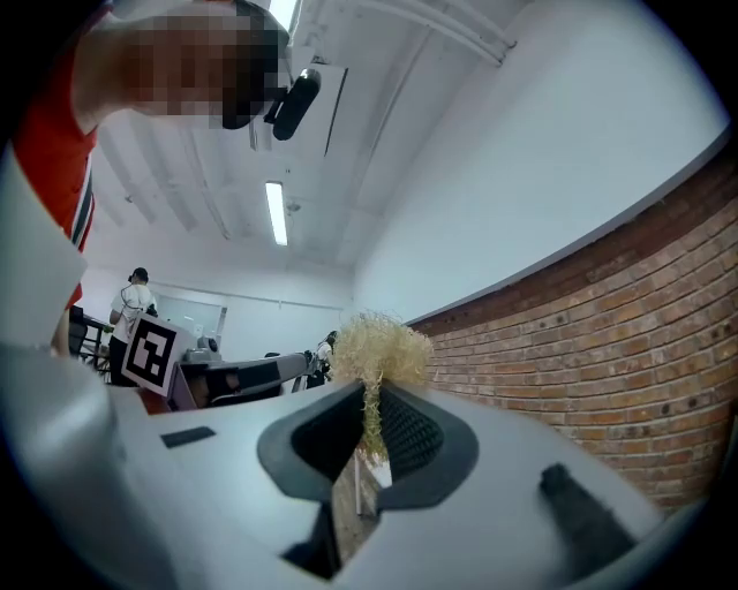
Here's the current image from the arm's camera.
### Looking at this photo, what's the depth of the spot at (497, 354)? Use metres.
about 0.798 metres

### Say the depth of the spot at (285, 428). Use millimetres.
about 50 millimetres

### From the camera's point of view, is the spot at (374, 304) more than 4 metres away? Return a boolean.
false

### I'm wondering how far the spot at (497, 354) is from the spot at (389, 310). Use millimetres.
about 1216 millimetres

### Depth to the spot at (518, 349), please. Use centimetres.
about 69.0 centimetres

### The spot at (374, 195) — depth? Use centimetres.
about 223.4 centimetres

